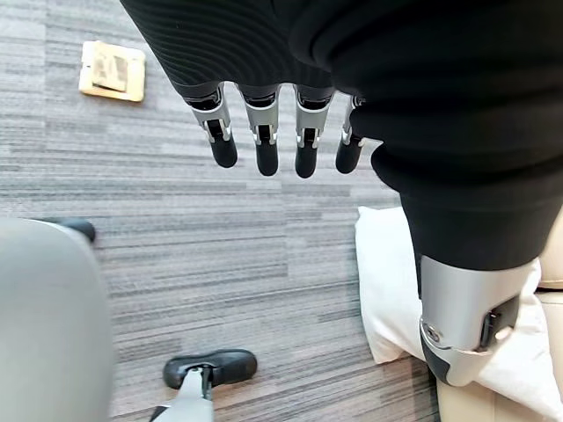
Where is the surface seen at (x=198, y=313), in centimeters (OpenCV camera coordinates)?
(-18.9, 18.2, 58.1)

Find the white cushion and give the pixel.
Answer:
[395,298]

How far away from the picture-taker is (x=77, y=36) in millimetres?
546

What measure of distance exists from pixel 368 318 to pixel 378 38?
0.694 metres

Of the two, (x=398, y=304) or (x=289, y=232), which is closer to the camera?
(x=398, y=304)

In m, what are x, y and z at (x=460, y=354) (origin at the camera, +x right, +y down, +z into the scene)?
(0.042, 0.031, 0.068)

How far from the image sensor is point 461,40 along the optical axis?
0.041 meters

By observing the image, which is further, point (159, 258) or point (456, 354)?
point (159, 258)

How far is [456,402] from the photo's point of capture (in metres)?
0.664

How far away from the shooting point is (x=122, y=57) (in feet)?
1.861

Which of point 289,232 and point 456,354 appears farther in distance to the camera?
point 289,232

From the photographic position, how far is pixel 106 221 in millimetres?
538

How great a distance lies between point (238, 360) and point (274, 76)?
1.951ft

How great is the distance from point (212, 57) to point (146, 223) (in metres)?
0.552

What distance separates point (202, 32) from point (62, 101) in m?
0.647

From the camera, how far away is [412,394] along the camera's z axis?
29.85 inches

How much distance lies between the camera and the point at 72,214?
1.709 feet

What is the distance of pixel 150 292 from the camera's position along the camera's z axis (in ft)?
1.814
